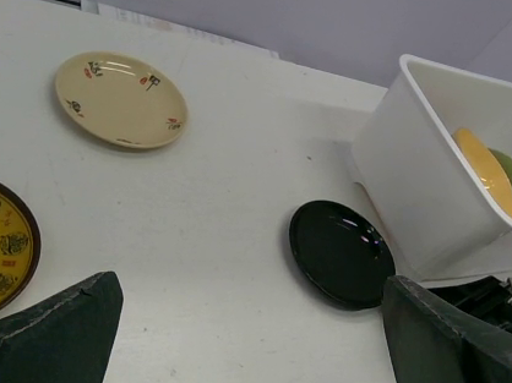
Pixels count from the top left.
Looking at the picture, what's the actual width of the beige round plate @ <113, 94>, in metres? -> I'd put it at 0.151 metres.
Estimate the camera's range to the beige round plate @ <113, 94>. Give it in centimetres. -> 56.2 centimetres or so.
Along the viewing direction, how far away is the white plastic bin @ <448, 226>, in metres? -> 0.554 metres.
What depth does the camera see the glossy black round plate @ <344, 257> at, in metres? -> 0.583 metres, roughly.
